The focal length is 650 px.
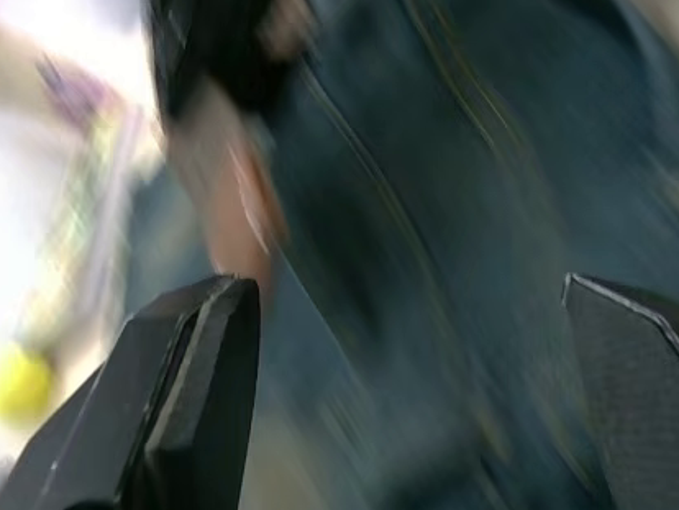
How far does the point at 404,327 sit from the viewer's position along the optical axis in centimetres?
19.4

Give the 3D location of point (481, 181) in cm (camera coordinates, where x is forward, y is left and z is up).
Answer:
(18.2, -4.0, 2.1)

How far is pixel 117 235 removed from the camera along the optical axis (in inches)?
23.56

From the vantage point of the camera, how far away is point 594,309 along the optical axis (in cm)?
8.9

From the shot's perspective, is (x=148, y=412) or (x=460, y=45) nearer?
(x=148, y=412)

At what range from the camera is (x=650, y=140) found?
0.14 metres

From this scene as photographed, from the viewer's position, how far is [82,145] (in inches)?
30.59

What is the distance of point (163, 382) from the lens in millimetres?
66

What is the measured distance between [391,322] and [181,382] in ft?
0.45

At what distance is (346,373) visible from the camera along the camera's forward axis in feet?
0.70

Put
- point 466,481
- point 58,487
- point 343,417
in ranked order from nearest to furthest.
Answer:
point 58,487 < point 466,481 < point 343,417

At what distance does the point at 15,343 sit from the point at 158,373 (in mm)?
673

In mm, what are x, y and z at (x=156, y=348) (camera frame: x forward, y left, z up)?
(70, 20, -10)

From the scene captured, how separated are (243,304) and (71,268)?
55.6cm

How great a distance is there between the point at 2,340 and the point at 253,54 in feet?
1.89

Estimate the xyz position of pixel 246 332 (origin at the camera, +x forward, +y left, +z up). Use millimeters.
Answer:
(86, 12, -10)

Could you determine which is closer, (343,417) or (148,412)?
(148,412)

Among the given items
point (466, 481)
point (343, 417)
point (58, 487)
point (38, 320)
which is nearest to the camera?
point (58, 487)

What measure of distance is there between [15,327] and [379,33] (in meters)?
0.58

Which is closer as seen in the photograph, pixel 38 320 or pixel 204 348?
pixel 204 348

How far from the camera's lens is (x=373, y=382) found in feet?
0.66

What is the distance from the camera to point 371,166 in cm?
21.8
